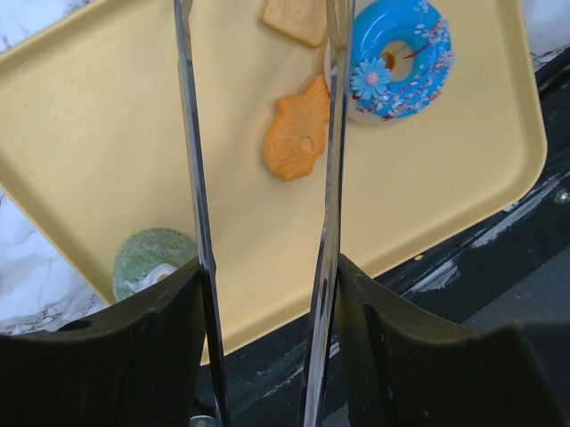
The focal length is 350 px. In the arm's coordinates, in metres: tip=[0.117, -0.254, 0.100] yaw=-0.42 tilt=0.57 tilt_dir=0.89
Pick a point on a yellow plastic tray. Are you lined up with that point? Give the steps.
Yellow plastic tray: at (93, 166)
Spot straight below the gripper: (256, 206)
Error right in the image ~ -0.095 m
Error up in the image ~ 0.030 m
Image right, in the arm's axes = (cos(yaw), sin(yaw)) = (cos(-0.42), sin(-0.42)) = (0.913, -0.408)
Image up, in the arm's axes = (-sin(yaw), cos(yaw)) = (0.408, 0.913)
Move = error right * image right + error up * image up = -0.095 * (0.913, -0.408) + 0.030 * (0.408, 0.913) = (-0.074, 0.066) m
Goal = tip + move = (0.117, -0.254) + (-0.074, 0.066) = (0.043, -0.188) m
Distance to move = sqrt((-0.074)**2 + 0.066**2) = 0.099 m
Lined up (within 0.02 m)? 0.099 >= 0.02, so no
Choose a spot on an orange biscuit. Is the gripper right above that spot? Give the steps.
Orange biscuit: at (294, 146)
Spot straight below the gripper: (256, 206)
Error right in the image ~ 0.022 m
Error up in the image ~ 0.041 m
Image right, in the arm's axes = (cos(yaw), sin(yaw)) = (cos(-0.42), sin(-0.42)) = (0.913, -0.408)
Image up, in the arm's axes = (-sin(yaw), cos(yaw)) = (0.408, 0.913)
Move = error right * image right + error up * image up = 0.022 * (0.913, -0.408) + 0.041 * (0.408, 0.913) = (0.037, 0.028) m
Goal = tip + move = (0.117, -0.254) + (0.037, 0.028) = (0.154, -0.226) m
Distance to move = sqrt(0.037**2 + 0.028**2) = 0.046 m
Lined up (within 0.02 m)? 0.046 >= 0.02, so no
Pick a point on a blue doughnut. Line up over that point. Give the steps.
Blue doughnut: at (414, 22)
Spot straight below the gripper: (256, 206)
Error right in the image ~ 0.081 m
Error up in the image ~ 0.104 m
Image right, in the arm's axes = (cos(yaw), sin(yaw)) = (cos(-0.42), sin(-0.42)) = (0.913, -0.408)
Image up, in the arm's axes = (-sin(yaw), cos(yaw)) = (0.408, 0.913)
Move = error right * image right + error up * image up = 0.081 * (0.913, -0.408) + 0.104 * (0.408, 0.913) = (0.116, 0.062) m
Goal = tip + move = (0.117, -0.254) + (0.116, 0.062) = (0.233, -0.192) m
Distance to move = sqrt(0.116**2 + 0.062**2) = 0.132 m
Lined up to begin with (within 0.02 m)? 0.132 >= 0.02, so no
